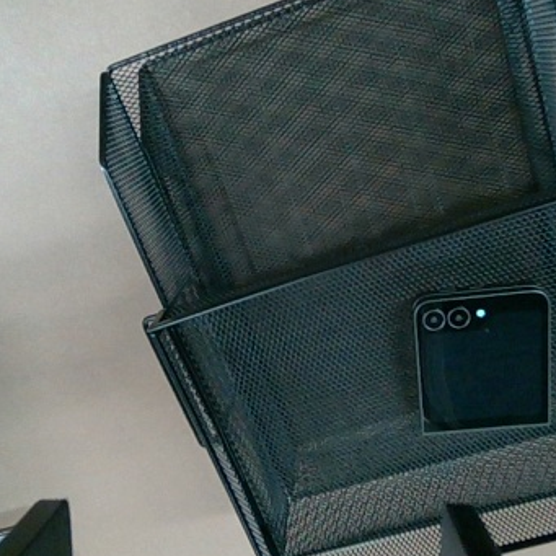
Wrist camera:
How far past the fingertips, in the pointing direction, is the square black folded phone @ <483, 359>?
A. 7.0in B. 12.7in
A
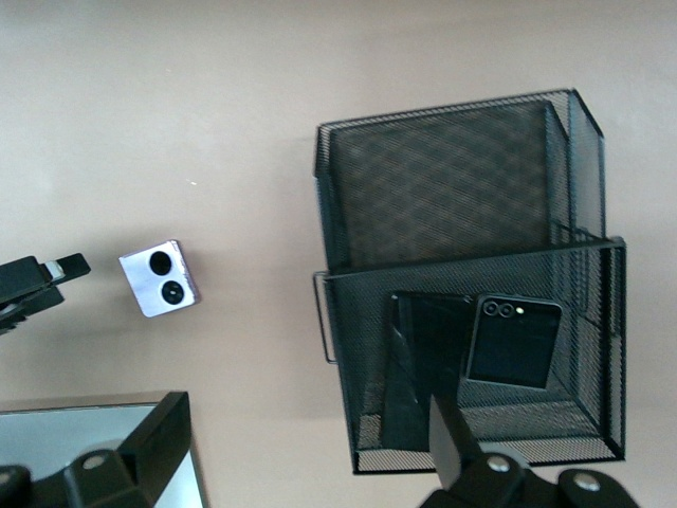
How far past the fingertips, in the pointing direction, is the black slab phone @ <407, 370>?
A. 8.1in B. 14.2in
A
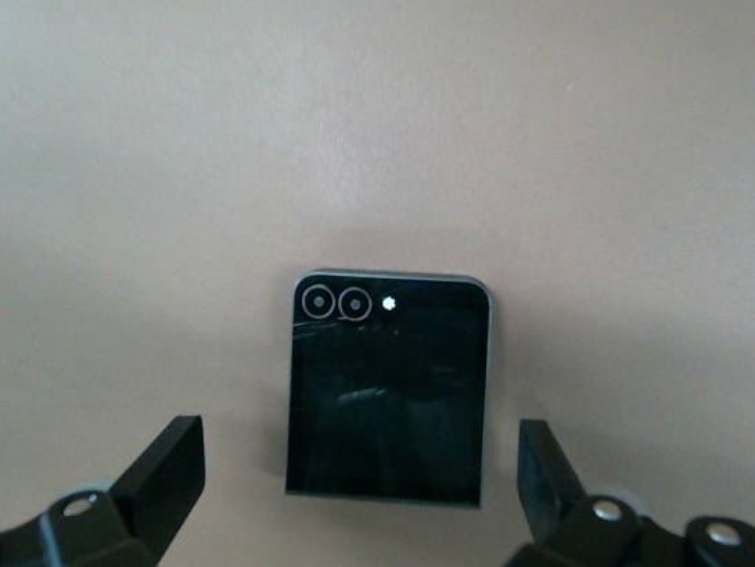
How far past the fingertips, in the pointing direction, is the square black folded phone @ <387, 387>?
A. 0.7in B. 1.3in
B
